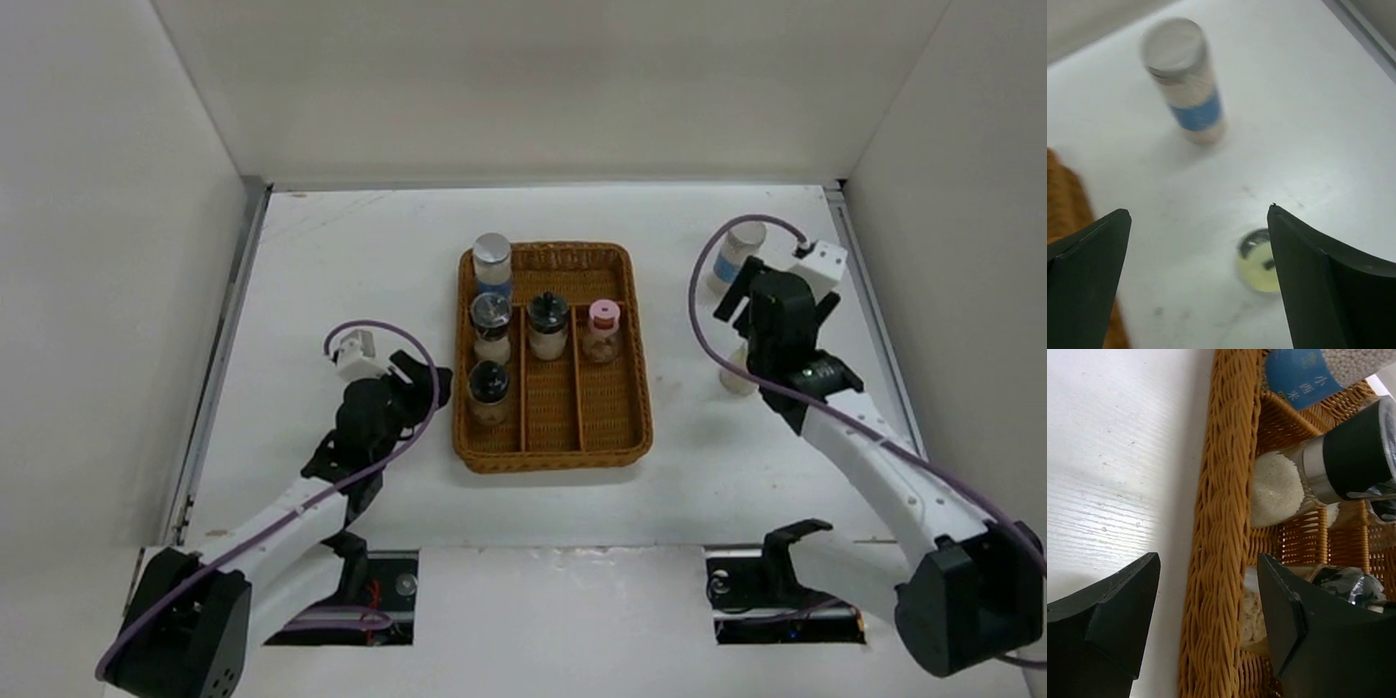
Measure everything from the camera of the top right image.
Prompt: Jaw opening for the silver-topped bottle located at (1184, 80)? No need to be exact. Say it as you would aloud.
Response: five centimetres

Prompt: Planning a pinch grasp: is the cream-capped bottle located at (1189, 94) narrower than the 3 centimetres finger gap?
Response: no

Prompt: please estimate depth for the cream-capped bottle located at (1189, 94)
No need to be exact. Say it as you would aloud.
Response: twenty-seven centimetres

